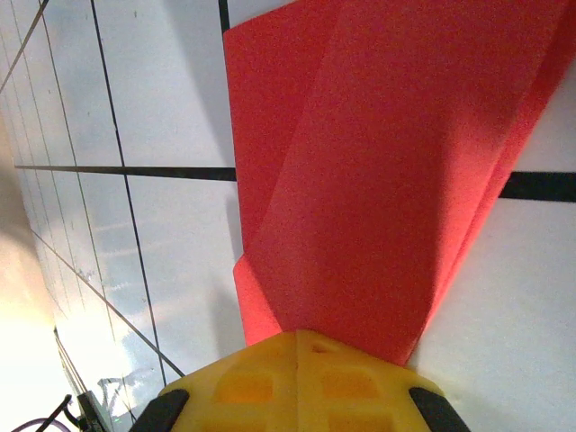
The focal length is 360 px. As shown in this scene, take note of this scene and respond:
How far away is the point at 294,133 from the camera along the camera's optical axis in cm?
7.4

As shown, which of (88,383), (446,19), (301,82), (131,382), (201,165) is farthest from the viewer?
(88,383)

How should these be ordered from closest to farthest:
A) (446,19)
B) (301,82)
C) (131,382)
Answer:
(446,19), (301,82), (131,382)

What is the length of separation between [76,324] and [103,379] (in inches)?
3.69

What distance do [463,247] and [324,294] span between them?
3.3cm

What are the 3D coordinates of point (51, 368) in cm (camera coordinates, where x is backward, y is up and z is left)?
(-67.2, -28.4, 45.1)

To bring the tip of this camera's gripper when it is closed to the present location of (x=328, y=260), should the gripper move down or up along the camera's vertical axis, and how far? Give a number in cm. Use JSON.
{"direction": "up", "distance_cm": 2.6}

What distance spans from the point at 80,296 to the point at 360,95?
1.245 ft

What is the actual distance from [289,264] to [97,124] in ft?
0.511

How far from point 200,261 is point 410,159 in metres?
0.095

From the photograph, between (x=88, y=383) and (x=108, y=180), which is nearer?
(x=108, y=180)

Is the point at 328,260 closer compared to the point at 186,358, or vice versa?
the point at 328,260

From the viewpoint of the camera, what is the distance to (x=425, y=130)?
0.054m

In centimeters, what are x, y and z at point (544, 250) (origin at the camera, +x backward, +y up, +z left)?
(-4.9, -0.4, -3.6)

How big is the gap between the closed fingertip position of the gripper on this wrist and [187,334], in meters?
0.081

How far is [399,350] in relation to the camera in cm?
7.0

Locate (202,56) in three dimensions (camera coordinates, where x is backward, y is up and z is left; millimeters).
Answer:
(-101, 47, 24)

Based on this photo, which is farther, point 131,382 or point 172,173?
point 131,382

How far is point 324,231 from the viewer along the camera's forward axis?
0.075m

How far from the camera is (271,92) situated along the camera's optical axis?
0.078 meters

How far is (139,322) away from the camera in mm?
211

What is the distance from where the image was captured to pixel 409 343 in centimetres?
6.7

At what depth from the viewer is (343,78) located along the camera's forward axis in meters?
0.062

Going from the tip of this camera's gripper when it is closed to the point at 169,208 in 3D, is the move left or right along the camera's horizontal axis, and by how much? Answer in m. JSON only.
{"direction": "left", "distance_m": 0.049}

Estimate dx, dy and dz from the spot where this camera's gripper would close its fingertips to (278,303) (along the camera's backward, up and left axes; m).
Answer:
(-0.001, 0.012, 0.004)

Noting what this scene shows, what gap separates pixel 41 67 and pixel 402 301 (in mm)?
306

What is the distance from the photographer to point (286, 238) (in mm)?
85
